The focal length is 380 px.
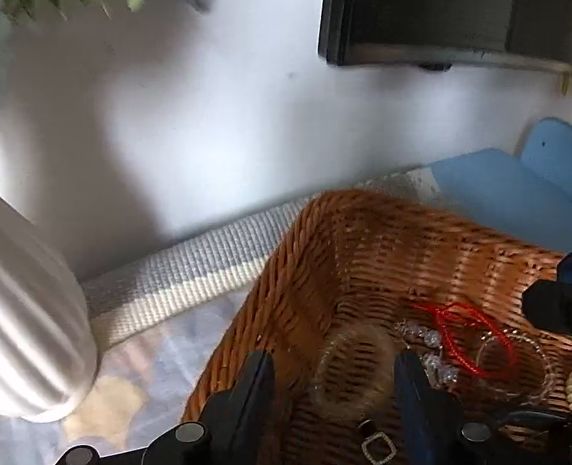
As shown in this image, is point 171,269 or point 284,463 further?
point 171,269

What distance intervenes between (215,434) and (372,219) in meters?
0.171

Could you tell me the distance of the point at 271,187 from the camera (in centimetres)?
30.6

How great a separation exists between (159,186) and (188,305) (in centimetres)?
8.3

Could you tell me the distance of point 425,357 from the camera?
0.189 metres

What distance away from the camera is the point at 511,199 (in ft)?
1.151

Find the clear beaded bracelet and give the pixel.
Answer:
(354,375)

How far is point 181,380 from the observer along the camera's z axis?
0.201 m

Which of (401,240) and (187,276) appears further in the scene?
(187,276)

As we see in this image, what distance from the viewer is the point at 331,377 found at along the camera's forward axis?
19.2 centimetres

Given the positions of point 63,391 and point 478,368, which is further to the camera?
point 478,368

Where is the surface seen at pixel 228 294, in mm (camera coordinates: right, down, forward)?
(-37, 40, 243)

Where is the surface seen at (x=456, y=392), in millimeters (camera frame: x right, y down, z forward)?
(87, 83, 173)

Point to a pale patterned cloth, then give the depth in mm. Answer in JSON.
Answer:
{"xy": [35, 455], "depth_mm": 157}

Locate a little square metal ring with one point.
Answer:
[377, 449]

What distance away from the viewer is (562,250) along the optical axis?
296mm

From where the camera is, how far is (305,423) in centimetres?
17.2

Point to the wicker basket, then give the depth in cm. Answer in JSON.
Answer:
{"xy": [320, 269], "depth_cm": 21.3}

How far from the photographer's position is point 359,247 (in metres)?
0.232

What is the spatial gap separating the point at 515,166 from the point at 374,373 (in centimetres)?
35.6

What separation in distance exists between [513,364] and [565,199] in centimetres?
29.0
